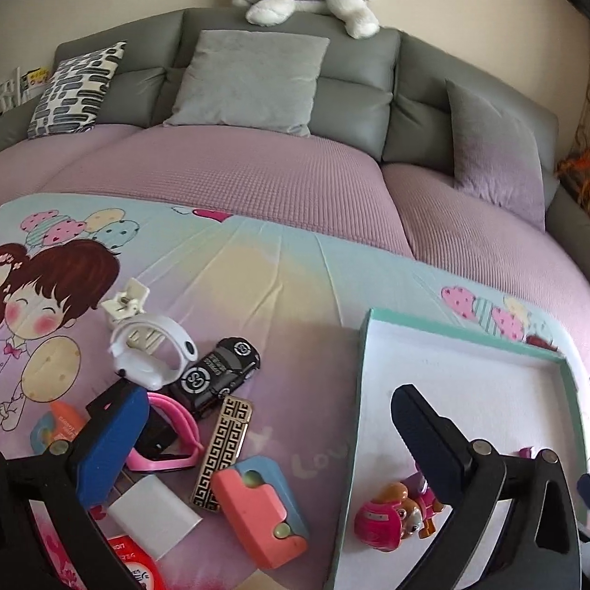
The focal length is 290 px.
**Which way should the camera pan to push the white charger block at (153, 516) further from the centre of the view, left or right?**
Right

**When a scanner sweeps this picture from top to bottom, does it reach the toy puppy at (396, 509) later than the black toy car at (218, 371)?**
Yes

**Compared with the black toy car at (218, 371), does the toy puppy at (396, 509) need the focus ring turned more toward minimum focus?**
Yes

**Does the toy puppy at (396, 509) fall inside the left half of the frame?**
No

